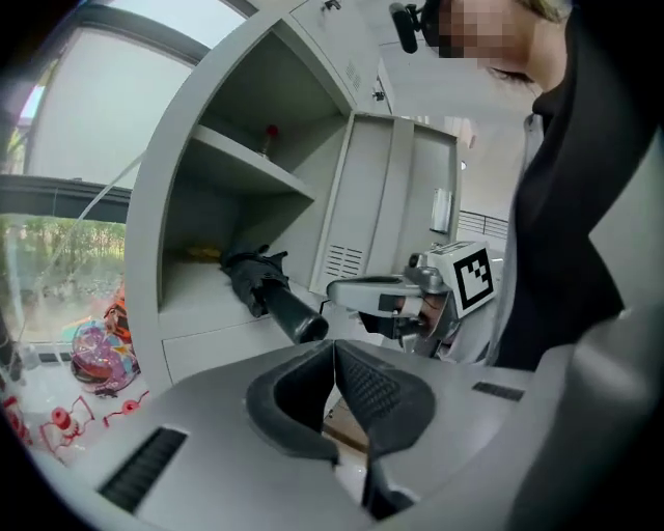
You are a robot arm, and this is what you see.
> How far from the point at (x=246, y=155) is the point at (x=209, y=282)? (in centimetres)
22.7 cm
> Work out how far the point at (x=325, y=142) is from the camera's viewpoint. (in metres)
0.327 m
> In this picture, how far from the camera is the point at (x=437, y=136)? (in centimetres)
25.2 cm
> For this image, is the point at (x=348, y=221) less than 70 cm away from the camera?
yes
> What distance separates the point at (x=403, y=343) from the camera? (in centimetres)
17.4 cm
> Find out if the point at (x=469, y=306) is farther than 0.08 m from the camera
yes
